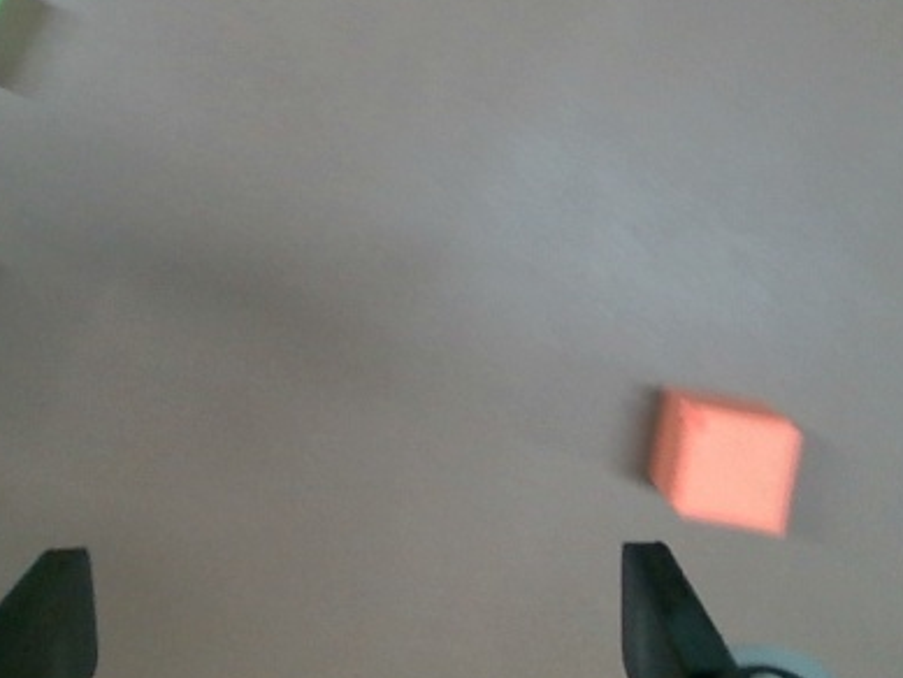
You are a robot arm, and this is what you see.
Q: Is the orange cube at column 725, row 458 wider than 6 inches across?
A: No.
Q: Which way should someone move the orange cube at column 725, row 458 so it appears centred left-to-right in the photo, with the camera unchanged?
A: Left.
